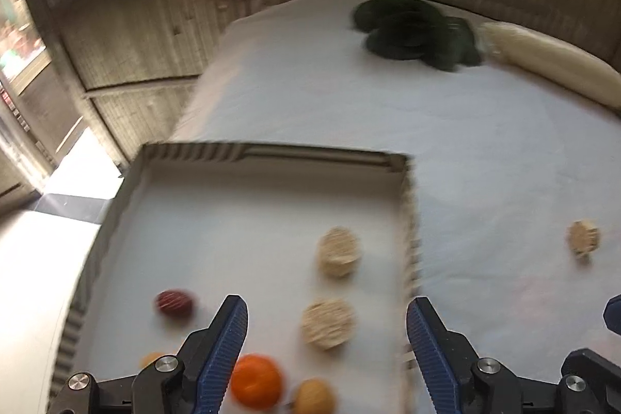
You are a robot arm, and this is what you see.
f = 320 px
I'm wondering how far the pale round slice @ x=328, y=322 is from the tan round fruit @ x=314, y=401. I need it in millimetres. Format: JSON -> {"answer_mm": 47}
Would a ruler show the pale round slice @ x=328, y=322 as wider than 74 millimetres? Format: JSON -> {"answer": false}
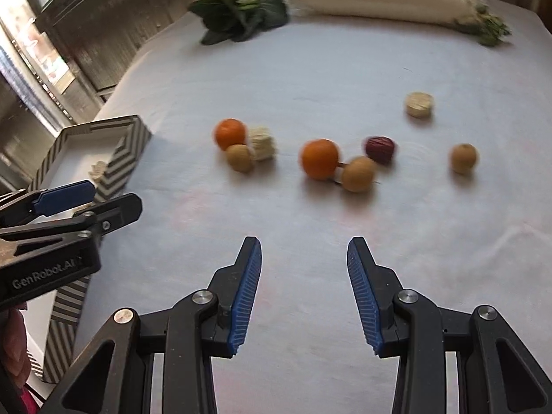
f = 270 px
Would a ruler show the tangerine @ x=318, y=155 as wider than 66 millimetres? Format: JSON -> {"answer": false}
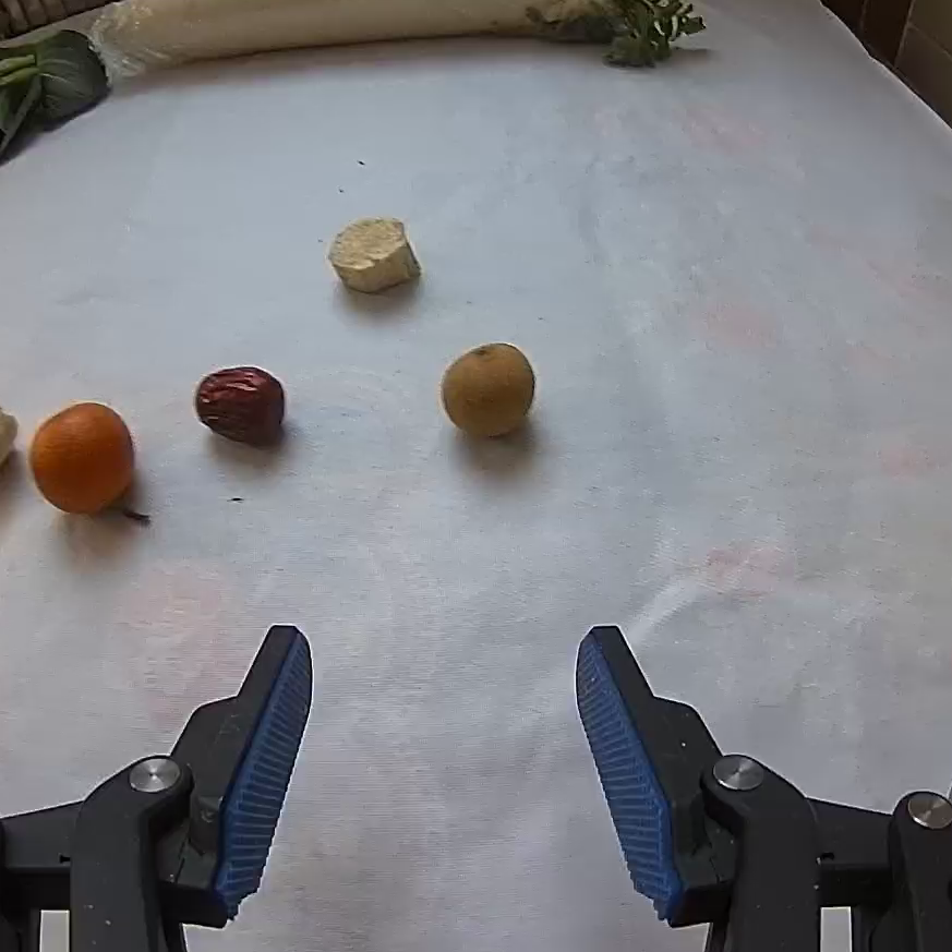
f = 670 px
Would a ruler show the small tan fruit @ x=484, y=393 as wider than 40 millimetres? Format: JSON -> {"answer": false}
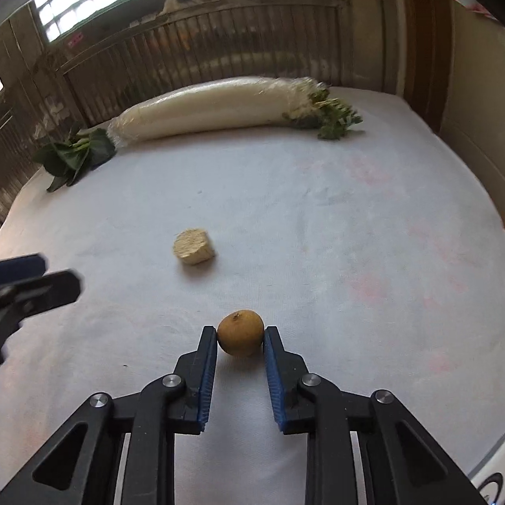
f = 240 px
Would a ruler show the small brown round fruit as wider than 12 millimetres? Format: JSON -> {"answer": true}
